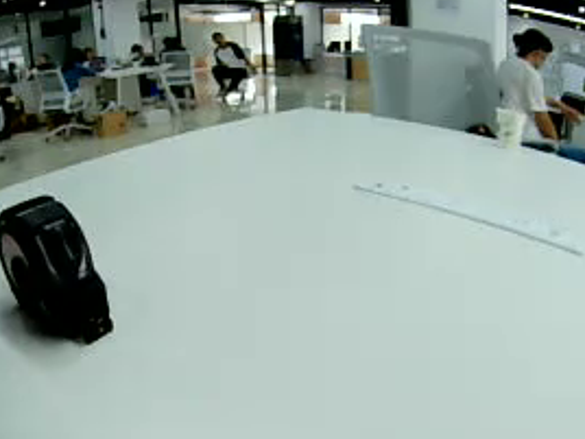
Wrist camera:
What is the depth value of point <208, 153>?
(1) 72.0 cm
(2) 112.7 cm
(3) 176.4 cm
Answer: 1
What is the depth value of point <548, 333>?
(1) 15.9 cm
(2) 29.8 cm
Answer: 2
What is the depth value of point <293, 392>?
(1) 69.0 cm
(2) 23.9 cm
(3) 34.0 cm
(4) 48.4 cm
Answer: 2
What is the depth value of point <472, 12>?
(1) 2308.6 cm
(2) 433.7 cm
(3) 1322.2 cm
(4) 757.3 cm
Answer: 2
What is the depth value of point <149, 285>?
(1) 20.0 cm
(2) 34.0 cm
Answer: 2
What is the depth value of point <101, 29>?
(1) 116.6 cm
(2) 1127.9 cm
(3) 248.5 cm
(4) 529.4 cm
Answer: 4
